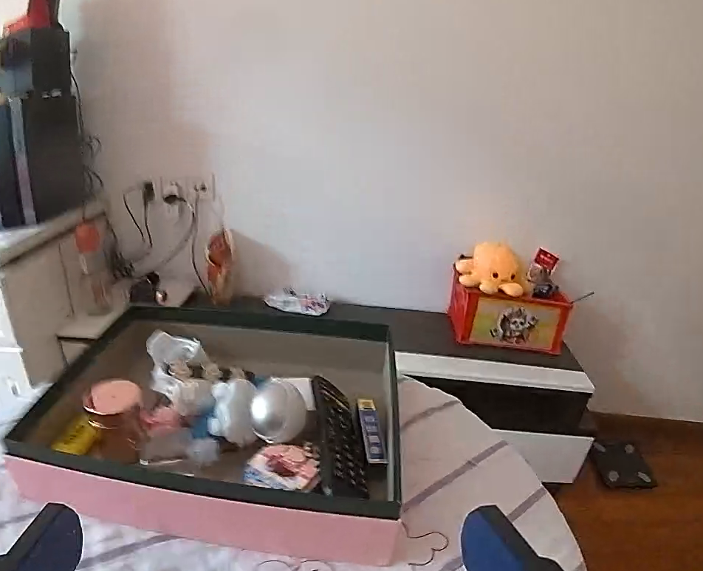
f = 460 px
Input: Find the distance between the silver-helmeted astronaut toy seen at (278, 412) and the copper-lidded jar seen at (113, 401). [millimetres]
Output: roughly 126mm
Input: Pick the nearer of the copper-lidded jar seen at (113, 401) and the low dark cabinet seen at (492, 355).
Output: the copper-lidded jar
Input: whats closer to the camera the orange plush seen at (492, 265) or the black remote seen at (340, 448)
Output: the black remote
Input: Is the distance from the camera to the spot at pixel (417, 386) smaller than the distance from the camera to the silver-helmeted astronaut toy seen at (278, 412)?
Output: no
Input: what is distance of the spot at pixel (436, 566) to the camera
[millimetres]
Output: roughly 251mm
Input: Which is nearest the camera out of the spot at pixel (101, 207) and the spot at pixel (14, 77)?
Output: the spot at pixel (14, 77)
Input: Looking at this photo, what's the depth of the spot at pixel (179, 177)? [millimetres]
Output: roughly 1318mm
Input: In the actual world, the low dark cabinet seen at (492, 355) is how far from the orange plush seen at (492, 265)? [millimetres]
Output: roughly 241mm
